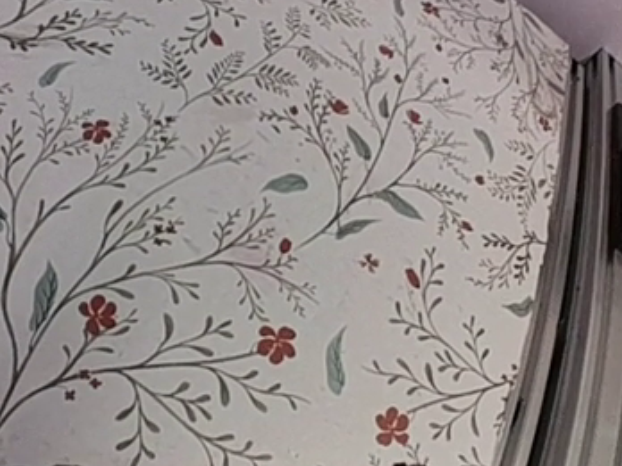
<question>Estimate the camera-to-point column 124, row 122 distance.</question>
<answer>roughly 10.5 in</answer>
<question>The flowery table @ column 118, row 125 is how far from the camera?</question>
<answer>roughly 10.4 in</answer>
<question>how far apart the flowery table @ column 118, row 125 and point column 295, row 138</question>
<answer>roughly 3.7 in</answer>
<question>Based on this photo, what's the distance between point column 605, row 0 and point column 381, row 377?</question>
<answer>roughly 21.1 in</answer>
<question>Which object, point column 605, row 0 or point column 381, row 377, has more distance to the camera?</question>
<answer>point column 605, row 0</answer>
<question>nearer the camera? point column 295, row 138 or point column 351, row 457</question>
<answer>point column 351, row 457</answer>
